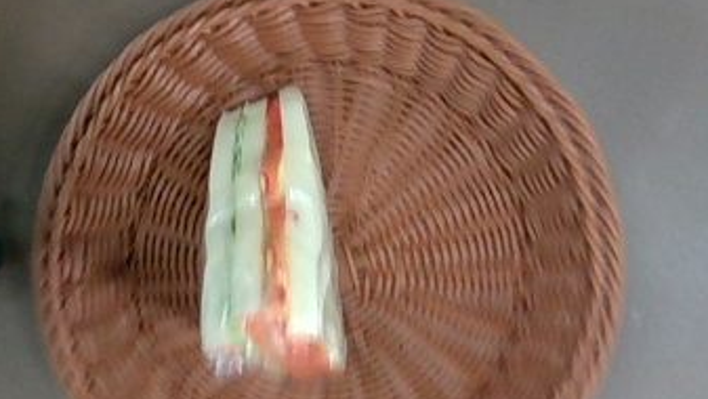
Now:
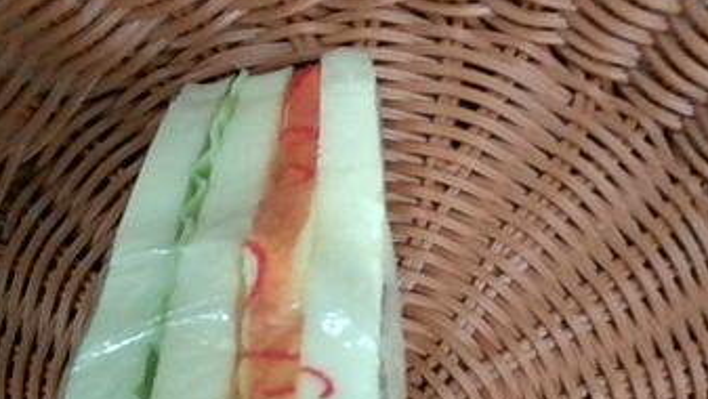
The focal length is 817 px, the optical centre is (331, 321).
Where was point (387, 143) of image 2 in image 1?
[314, 122]
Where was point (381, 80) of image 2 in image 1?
[307, 95]
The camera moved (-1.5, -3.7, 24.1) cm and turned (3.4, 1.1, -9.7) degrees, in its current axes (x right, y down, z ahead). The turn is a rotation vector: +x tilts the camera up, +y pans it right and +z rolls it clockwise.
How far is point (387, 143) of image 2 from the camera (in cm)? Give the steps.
Match in image 1: (314, 122)
Lens distortion: small
Corrected for the turn = (314, 122) rotated by (-3.4, -1.1, 9.7) degrees = (328, 171)
Shift in x = 328 − 387 = -59 px
Pixels from centre = 328 − 331 = -3 px
Depth = (focal length × move right − pixels from centre × move ahead) ÷ shift = (817 × (-1.5) − (-3) × 24.1) ÷ (-59) = (-1225.5 − (-72.3)) ÷ (-59) = -1153.2 ÷ (-59) = 19.5 cm
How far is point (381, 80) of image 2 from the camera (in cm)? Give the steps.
Match in image 1: (307, 95)
Lens distortion: small
Corrected for the turn = (307, 95) rotated by (-3.4, -1.1, 9.7) degrees = (326, 144)
Shift in y = 144 − 80 = 64 px
Pixels from centre = 144 − 321 = -177 px
Depth = (focal length × move down − pixels from centre × move ahead) ÷ shift = (817 × (-3.7) − (-177) × 24.1) ÷ 64 = (-3022.9 − (-4265.7)) ÷ 64 = 1242.8 ÷ 64 = 19.4 cm
